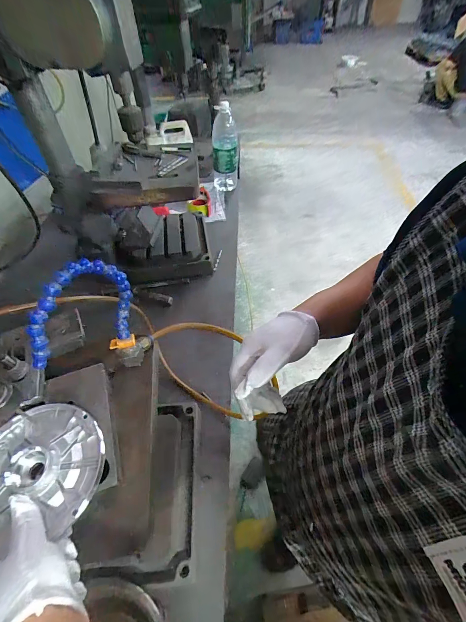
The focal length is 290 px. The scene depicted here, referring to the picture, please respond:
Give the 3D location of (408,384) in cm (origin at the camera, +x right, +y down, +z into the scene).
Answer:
(13.2, 5.5, 22.1)

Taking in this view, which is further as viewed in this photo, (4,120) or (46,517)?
(4,120)

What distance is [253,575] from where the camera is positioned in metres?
1.013

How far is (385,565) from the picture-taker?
0.728ft

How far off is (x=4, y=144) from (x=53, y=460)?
1322 mm

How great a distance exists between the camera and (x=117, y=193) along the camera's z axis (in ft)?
2.373

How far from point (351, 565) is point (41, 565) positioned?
26.0 centimetres

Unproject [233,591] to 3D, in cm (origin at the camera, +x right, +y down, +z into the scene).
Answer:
(0.2, 95.8, 100.1)

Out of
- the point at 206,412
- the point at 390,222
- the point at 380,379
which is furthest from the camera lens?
the point at 390,222

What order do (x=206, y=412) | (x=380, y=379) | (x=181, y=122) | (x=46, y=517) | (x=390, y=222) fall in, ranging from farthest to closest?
(x=390, y=222) > (x=181, y=122) > (x=206, y=412) > (x=46, y=517) > (x=380, y=379)

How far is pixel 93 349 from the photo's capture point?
443 millimetres

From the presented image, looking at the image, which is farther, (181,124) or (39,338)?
(181,124)

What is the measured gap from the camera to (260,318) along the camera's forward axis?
167.4cm

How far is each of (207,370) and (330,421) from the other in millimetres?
511

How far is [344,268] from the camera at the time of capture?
6.493ft

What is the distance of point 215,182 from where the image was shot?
4.222 feet

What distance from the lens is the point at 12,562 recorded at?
22.9 cm

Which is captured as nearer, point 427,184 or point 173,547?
point 173,547

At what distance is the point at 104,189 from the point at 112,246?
9.03 inches

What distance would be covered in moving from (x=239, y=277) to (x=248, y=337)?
1.514m

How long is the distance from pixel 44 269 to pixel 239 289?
1.042 m

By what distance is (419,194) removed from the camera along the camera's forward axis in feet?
6.844

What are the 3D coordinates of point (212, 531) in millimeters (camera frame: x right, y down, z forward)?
(-38, 418, 554)
